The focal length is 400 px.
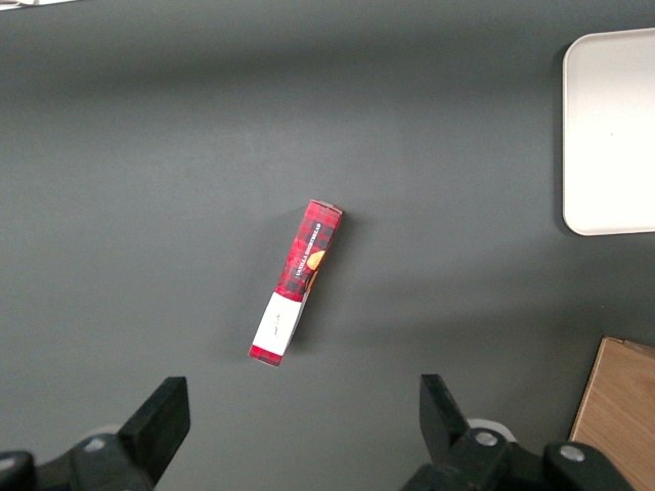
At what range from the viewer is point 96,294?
0.580m

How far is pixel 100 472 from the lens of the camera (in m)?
0.088

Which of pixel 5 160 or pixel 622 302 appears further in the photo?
pixel 622 302

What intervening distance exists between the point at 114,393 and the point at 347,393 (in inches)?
13.94

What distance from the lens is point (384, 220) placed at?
558 millimetres

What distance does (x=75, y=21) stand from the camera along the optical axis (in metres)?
0.539

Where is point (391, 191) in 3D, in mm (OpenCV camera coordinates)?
(85, -82, 554)

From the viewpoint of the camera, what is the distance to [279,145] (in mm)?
551

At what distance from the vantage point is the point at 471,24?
0.525 meters

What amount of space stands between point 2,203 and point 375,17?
21.02 inches

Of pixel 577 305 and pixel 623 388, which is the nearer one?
pixel 623 388

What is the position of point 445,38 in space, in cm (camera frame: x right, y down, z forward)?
(15.4, -28.5, 52.8)

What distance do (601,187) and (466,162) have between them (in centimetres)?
19.1

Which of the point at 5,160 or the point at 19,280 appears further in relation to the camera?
the point at 19,280

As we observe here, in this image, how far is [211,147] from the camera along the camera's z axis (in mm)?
553

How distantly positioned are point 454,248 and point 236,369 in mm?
364

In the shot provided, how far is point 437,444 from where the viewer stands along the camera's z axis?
0.116m

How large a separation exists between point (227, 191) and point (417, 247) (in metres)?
0.278

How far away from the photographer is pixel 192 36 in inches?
21.17

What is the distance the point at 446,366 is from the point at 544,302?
0.551 feet

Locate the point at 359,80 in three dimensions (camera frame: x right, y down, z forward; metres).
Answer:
(0.040, -0.232, 0.538)
